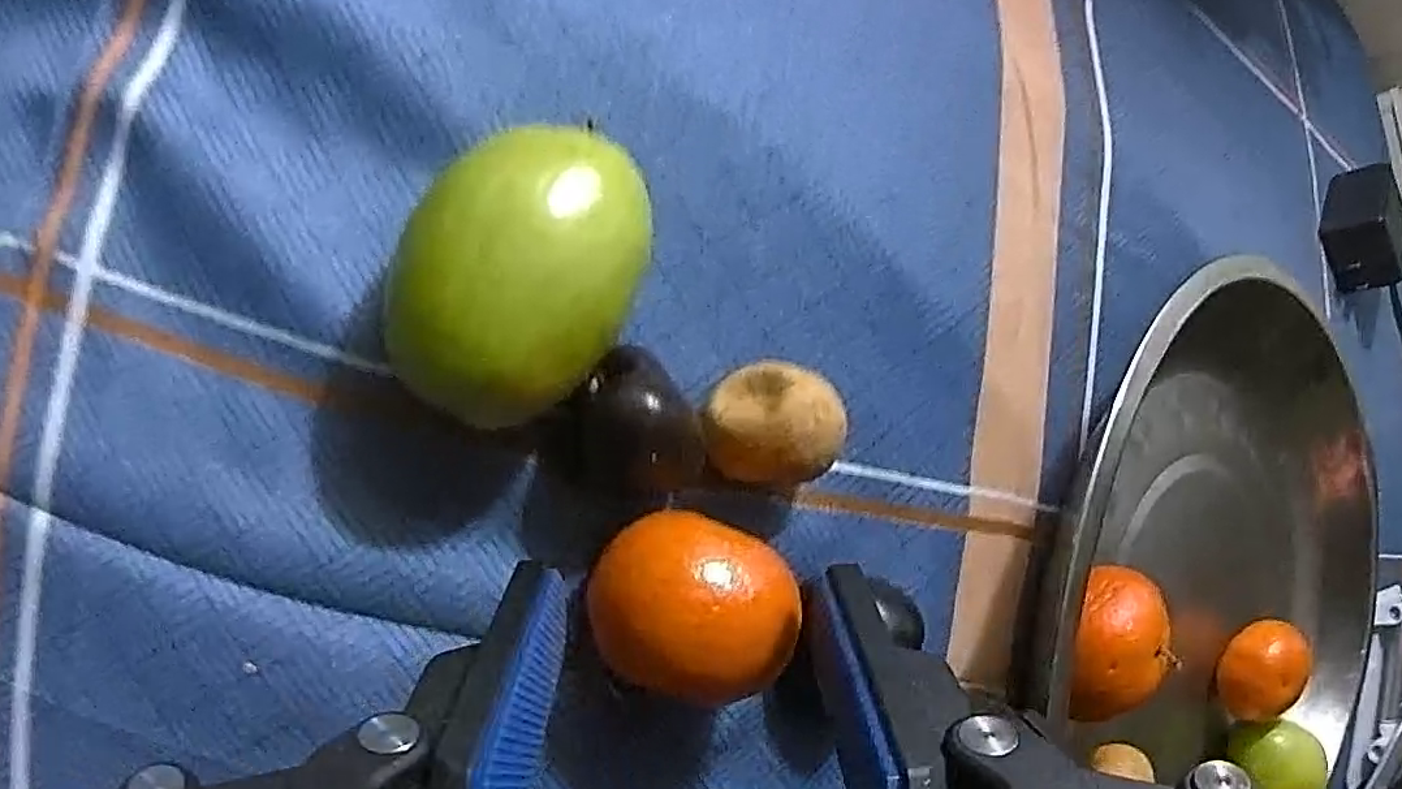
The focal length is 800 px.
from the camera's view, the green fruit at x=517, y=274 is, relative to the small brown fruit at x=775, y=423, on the left.
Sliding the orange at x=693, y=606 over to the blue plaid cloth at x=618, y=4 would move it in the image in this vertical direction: up.
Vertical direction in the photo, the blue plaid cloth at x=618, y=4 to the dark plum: down.
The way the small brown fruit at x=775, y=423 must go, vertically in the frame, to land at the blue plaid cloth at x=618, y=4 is up.
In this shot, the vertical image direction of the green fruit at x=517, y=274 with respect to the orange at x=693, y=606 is up.
